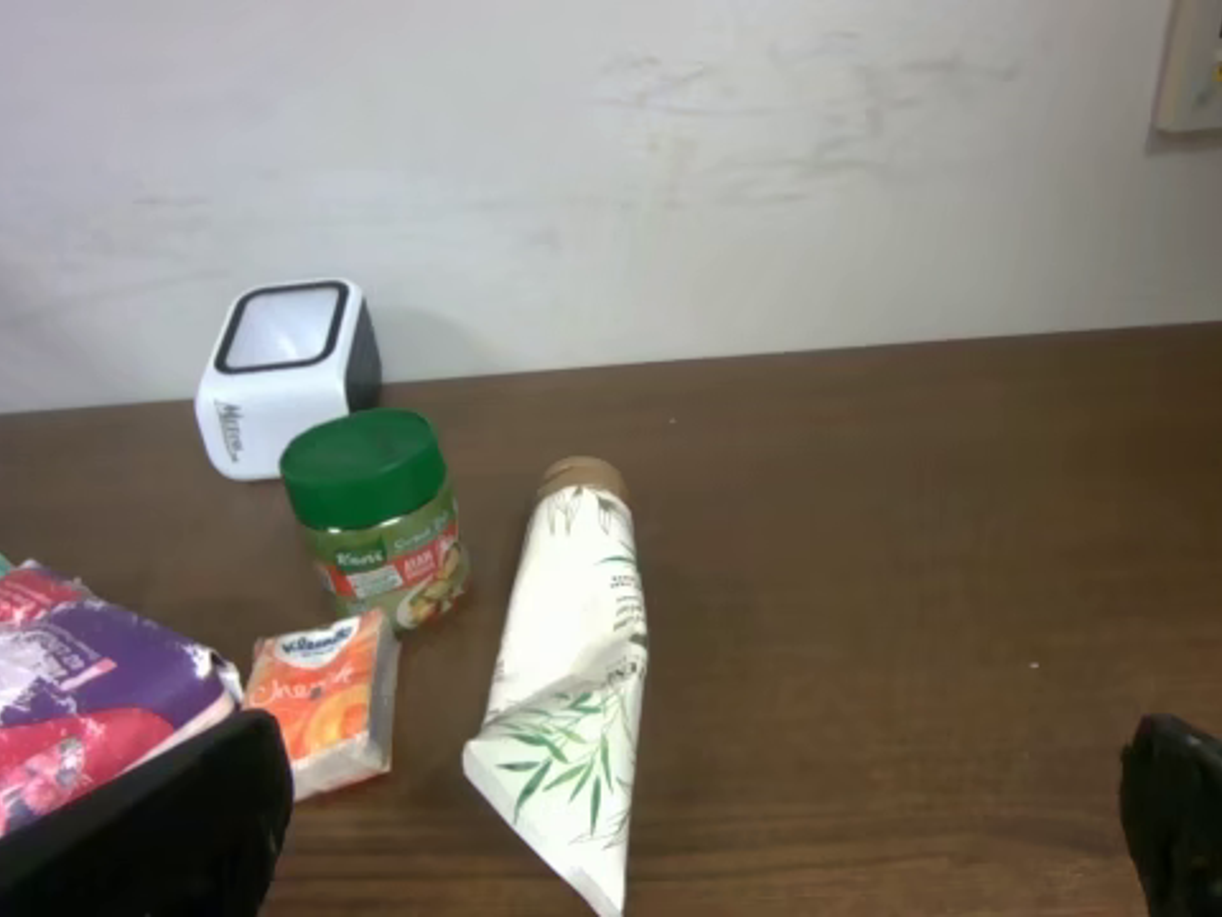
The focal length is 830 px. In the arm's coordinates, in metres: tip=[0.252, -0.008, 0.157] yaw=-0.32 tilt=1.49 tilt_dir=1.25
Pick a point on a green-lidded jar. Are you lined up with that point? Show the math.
Green-lidded jar: at (360, 467)
Where the gripper would land if lowered vertically: below the image
Error right in the image ≈ -0.147 m
Error up in the image ≈ 0.230 m
Image right, in the arm's axes = (cos(yaw), sin(yaw)) = (cos(-0.32), sin(-0.32)) = (0.949, -0.315)
Image up, in the arm's axes = (-sin(yaw), cos(yaw)) = (0.315, 0.949)
Move = error right · image right + error up · image up = -0.147 · (0.949, -0.315) + 0.230 · (0.315, 0.949) = (-0.067, 0.265) m
New position = tip + move = (0.252, -0.008) + (-0.067, 0.265) = (0.185, 0.257) m
Length of the move = √((-0.067)² + 0.265²) = 0.273 m
Lined up (within 0.02 m)? 0.273 ≥ 0.02, so no
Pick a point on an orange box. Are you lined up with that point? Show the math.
Orange box: at (327, 671)
Where the gripper would land if lowered vertically: below the image
Error right in the image ≈ -0.155 m
Error up in the image ≈ 0.173 m
Image right, in the arm's axes = (cos(yaw), sin(yaw)) = (cos(-0.32), sin(-0.32)) = (0.949, -0.315)
Image up, in the arm's axes = (-sin(yaw), cos(yaw)) = (0.315, 0.949)
Move = error right · image right + error up · image up = -0.155 · (0.949, -0.315) + 0.173 · (0.315, 0.949) = (-0.093, 0.213) m
New position = tip + move = (0.252, -0.008) + (-0.093, 0.213) = (0.159, 0.205) m
Length of the move = √((-0.093)² + 0.213²) = 0.232 m
Lined up (within 0.02 m)? 0.232 ≥ 0.02, so no
